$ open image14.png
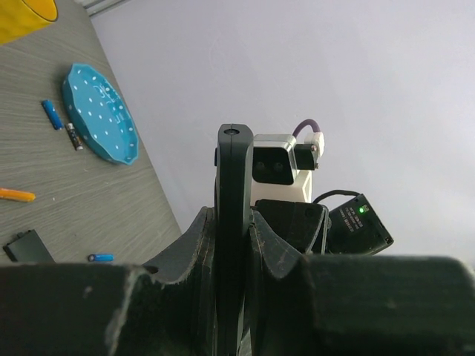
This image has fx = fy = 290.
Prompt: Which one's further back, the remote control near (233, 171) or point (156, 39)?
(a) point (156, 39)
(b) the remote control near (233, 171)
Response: (a)

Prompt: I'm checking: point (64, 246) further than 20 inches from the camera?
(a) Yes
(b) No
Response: (b)

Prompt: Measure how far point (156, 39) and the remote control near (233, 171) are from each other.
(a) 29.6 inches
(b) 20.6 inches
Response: (a)

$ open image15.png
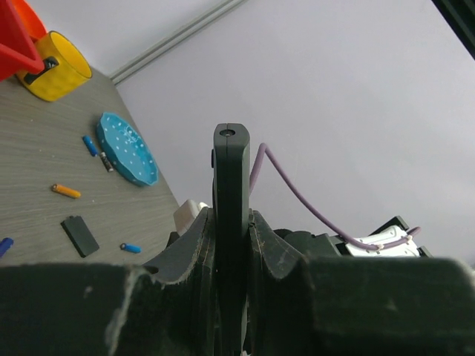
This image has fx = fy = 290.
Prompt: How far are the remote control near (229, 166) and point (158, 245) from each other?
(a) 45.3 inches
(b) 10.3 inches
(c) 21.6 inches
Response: (c)

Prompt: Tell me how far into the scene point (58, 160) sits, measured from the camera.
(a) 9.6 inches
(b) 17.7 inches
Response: (b)

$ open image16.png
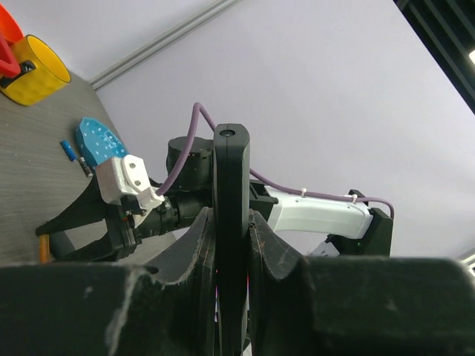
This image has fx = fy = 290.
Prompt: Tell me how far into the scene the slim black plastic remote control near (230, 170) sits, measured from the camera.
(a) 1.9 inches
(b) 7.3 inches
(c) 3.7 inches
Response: (c)

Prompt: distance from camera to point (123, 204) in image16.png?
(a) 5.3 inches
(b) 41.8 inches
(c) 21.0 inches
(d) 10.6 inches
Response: (d)

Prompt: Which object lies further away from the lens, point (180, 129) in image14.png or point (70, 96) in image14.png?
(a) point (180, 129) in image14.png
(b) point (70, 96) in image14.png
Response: (a)

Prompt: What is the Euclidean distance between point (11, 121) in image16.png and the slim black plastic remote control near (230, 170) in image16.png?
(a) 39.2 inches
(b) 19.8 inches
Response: (b)

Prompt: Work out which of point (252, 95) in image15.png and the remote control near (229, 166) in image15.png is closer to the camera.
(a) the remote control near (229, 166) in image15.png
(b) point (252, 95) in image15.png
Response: (a)

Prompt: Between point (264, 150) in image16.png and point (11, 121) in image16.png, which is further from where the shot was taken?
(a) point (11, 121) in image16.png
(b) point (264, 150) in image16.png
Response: (b)

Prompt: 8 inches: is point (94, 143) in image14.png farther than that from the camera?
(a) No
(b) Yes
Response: (b)

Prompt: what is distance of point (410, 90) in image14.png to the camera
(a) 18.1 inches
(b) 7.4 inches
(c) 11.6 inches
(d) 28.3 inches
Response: (d)

